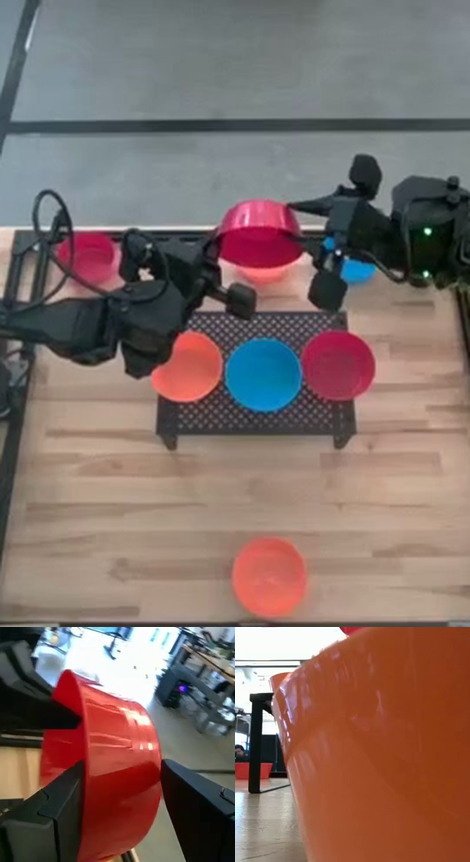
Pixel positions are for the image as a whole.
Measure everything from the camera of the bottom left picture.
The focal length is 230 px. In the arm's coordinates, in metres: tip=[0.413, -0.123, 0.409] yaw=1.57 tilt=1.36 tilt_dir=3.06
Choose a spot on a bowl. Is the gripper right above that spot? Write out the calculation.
Bowl: pixel (109, 777)
Spot straight below the gripper: (130, 772)
Error right in the image ≈ -0.011 m
Error up in the image ≈ -0.009 m
Image right, in the arm's axes = (cos(yaw), sin(yaw)) = (cos(1.57), sin(1.57)) = (0.001, 1.000)
Image up, in the arm's axes = (-sin(yaw), cos(yaw)) = (-1.000, 0.001)
Move = error right × image right + error up × image up = -0.011 × (0.001, 1.000) + (-0.009) × (-1.000, 0.001) = (0.009, -0.011) m
Target = tip + move = (0.413, -0.123) + (0.009, -0.011) = (0.422, -0.134) m
Distance to move = √(0.009² + (-0.011)²) = 0.014 m
Lined up (within 0.02 m)? 0.014 < 0.02, so yes
